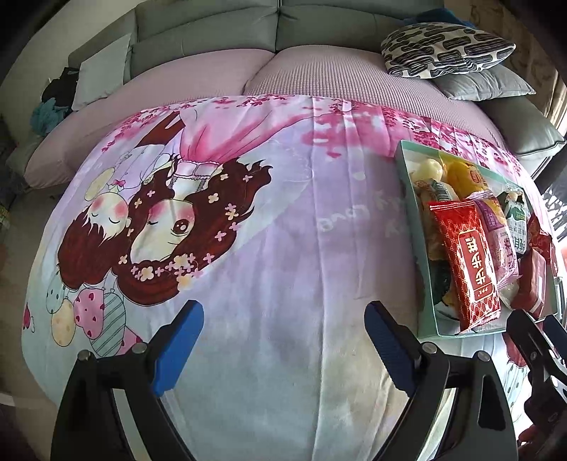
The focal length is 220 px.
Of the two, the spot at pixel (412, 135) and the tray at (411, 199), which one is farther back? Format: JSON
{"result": "spot at pixel (412, 135)"}
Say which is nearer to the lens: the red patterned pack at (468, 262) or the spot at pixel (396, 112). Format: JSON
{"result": "red patterned pack at (468, 262)"}
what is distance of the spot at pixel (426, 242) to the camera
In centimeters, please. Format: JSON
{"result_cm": 17.3}
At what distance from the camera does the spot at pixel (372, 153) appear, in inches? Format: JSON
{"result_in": 9.8}
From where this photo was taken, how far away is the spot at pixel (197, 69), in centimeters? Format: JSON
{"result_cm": 48.9}
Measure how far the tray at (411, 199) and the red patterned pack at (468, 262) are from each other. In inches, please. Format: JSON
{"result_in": 3.5}
